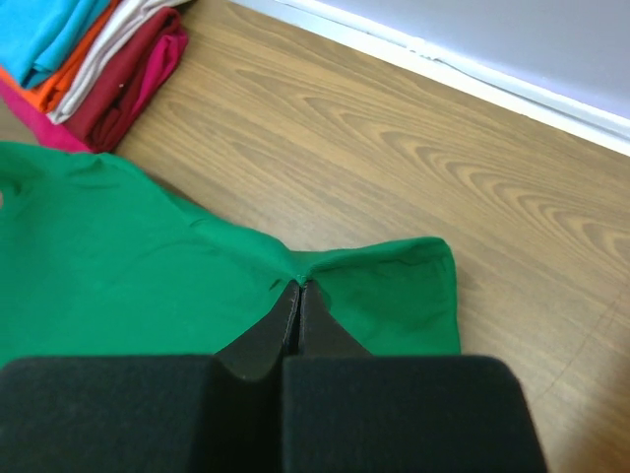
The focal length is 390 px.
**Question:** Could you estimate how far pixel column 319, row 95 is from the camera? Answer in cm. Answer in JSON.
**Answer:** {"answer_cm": 37.8}

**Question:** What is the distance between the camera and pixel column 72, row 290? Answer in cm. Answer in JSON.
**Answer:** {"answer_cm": 43.0}

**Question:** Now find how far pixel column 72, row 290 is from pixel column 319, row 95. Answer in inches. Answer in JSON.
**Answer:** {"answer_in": 13.6}

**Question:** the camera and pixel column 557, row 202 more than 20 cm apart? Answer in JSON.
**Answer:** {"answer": true}

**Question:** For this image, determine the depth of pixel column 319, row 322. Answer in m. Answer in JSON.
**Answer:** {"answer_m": 0.101}

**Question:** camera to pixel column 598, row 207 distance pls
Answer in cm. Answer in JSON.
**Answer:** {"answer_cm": 27.4}

